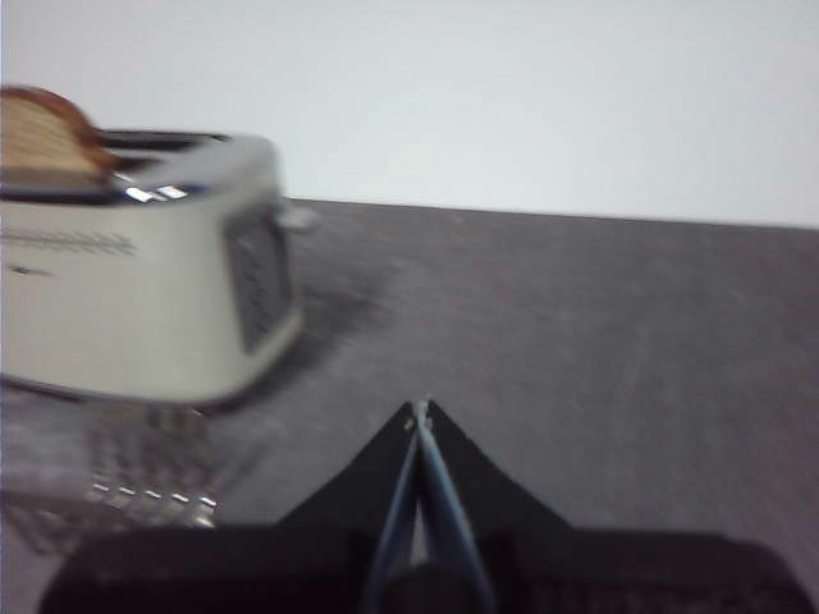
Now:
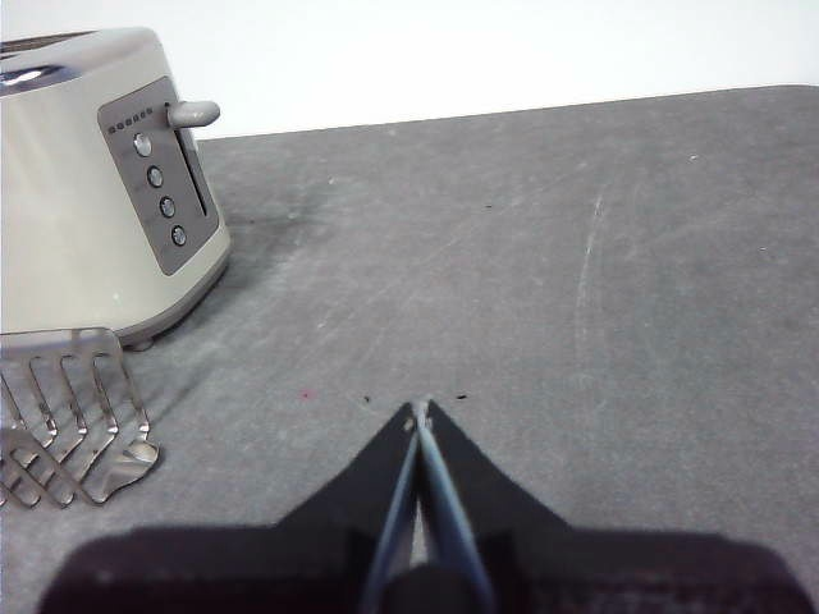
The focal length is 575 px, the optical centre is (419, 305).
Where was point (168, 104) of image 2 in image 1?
[276, 209]
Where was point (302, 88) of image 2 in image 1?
[381, 168]
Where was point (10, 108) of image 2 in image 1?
[151, 216]
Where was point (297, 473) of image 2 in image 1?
hidden
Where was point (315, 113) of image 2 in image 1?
[389, 190]
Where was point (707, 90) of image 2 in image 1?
[762, 223]
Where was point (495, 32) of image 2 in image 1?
[566, 145]
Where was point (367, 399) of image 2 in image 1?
hidden
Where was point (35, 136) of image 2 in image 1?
[166, 240]
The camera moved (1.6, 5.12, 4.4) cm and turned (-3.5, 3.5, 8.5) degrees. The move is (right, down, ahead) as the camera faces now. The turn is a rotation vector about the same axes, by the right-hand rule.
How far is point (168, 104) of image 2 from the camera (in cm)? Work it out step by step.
Match in image 1: (276, 209)
Lens distortion: small
With the camera's turn undone = (276, 209) rotated by (3.5, -3.5, -8.5) degrees = (221, 196)
Disparity in y = 196 - 104 = 92 px
Pixels from centre = 196 - 305 = -109 px
Depth = (focal length * move down - pixels from centre * move ahead) / disparity = (575 * 5.12 - (-109) * 4.4) / 92 = (2944 - (-479.6)) / 92 = 3423.6 / 92 = 37.2 cm
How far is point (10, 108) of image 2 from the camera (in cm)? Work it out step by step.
Match in image 1: (151, 216)
Lens distortion: small
With the camera's turn undone = (151, 216) rotated by (3.5, -3.5, -8.5) degrees = (91, 222)
Disparity in y = 222 - 108 = 114 px
Pixels from centre = 222 - 305 = -83 px
Depth = (focal length * move down - pixels from centre * move ahead) / disparity = (575 * 5.12 - (-83) * 4.4) / 114 = (2944 - (-365.2)) / 114 = 3309.2 / 114 = 29.0 cm
